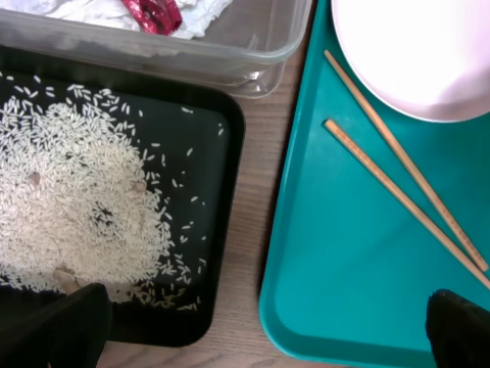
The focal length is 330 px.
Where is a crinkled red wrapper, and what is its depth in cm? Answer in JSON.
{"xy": [157, 14], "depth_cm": 22.3}
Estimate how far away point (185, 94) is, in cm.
25.0
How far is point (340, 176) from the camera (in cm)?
28.5
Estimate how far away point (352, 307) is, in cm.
29.7
